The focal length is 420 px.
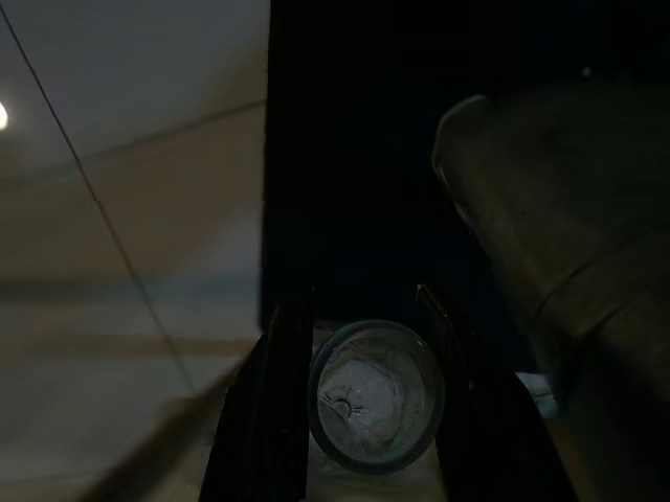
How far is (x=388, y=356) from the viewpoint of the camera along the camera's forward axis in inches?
3.57

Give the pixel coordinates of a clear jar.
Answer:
[376, 395]

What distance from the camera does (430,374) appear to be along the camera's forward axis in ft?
0.29

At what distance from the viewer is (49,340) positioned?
32.01 inches

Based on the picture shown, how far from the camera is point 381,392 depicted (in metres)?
0.09

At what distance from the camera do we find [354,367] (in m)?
0.09

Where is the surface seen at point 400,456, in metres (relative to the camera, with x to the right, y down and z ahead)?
(0.012, 0.038, 0.079)

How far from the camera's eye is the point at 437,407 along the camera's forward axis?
85mm

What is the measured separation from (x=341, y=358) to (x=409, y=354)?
1.4cm

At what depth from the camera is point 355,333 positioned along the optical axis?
3.43 inches

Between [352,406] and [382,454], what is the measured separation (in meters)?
0.01

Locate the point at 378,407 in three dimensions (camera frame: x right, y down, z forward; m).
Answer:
(0.009, 0.033, 0.090)

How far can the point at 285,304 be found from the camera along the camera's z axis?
0.11 metres

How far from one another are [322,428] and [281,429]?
0.051 ft
